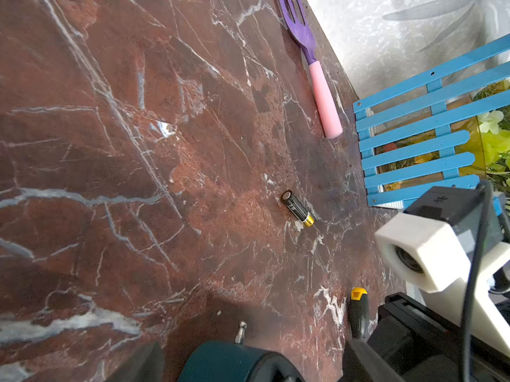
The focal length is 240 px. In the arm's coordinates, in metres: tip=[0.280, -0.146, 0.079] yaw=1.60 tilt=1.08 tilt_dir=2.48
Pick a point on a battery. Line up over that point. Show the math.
Battery: at (290, 201)
Spot straight below the gripper: (158, 334)
Error right in the picture ~ 0.127 m
Error up in the picture ~ 0.105 m
Picture right, in the arm's axes = (cos(yaw), sin(yaw)) = (cos(1.60), sin(1.60)) = (-0.029, 1.000)
Picture up, in the arm's axes = (-sin(yaw), cos(yaw)) = (-1.000, -0.029)
Move = error right * picture right + error up * picture up = 0.127 * (-0.029, 1.000) + 0.105 * (-1.000, -0.029) = (-0.109, 0.124) m
Goal = tip + move = (0.280, -0.146) + (-0.109, 0.124) = (0.171, -0.022) m
Length of the move = sqrt((-0.109)**2 + 0.124**2) = 0.165 m
Lined up already (within 0.02 m)? 0.165 >= 0.02, so no
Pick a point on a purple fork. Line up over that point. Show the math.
Purple fork: at (297, 23)
Spot straight below the gripper: (158, 334)
Error right in the picture ~ 0.160 m
Error up in the picture ~ 0.360 m
Picture right, in the arm's axes = (cos(yaw), sin(yaw)) = (cos(1.60), sin(1.60)) = (-0.029, 1.000)
Picture up, in the arm's axes = (-sin(yaw), cos(yaw)) = (-1.000, -0.029)
Move = error right * picture right + error up * picture up = 0.160 * (-0.029, 1.000) + 0.360 * (-1.000, -0.029) = (-0.365, 0.150) m
Goal = tip + move = (0.280, -0.146) + (-0.365, 0.150) = (-0.085, 0.004) m
Length of the move = sqrt((-0.365)**2 + 0.150**2) = 0.395 m
Lined up already (within 0.02 m)? 0.395 >= 0.02, so no
